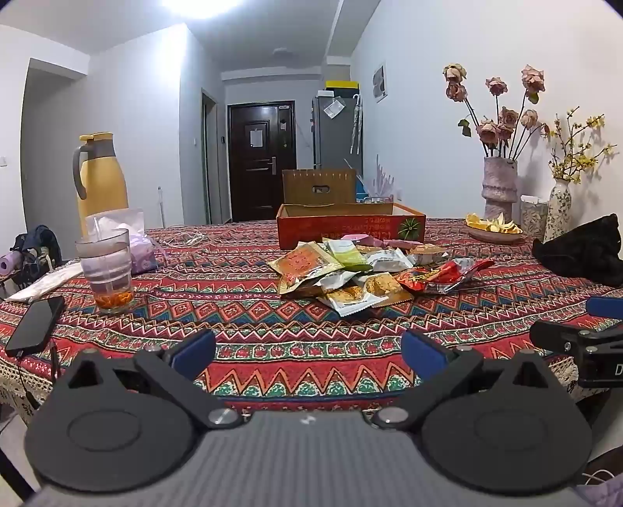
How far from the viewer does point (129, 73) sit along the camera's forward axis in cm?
227.0

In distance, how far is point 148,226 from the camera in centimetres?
282.6

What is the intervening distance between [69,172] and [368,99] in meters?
3.61

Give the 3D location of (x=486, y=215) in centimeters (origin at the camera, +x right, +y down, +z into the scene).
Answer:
(61.0, -15.4, 86.5)

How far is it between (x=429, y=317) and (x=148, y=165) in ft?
10.32

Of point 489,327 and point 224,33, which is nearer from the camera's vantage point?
point 489,327

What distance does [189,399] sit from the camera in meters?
0.06

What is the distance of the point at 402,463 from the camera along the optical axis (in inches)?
1.67

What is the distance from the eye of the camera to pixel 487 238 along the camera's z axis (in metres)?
0.64

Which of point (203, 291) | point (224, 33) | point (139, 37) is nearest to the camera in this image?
point (203, 291)

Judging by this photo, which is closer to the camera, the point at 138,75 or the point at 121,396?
the point at 121,396

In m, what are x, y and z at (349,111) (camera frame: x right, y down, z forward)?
(0.459, -1.715, 3.046)

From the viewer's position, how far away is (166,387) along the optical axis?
66mm

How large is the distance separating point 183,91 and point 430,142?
2565 mm

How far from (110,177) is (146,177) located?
2.57 meters

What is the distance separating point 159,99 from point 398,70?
7.767 ft

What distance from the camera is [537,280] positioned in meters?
0.40

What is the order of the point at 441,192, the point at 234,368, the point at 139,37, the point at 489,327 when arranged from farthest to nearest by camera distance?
1. the point at 139,37
2. the point at 441,192
3. the point at 489,327
4. the point at 234,368

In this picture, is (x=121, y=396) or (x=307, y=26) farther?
(x=307, y=26)

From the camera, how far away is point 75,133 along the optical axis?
2.39 meters

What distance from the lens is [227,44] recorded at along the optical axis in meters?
3.00

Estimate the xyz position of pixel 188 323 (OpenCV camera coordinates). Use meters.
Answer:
(-0.145, 0.077, 0.321)

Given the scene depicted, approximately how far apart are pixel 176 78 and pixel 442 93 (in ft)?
8.50
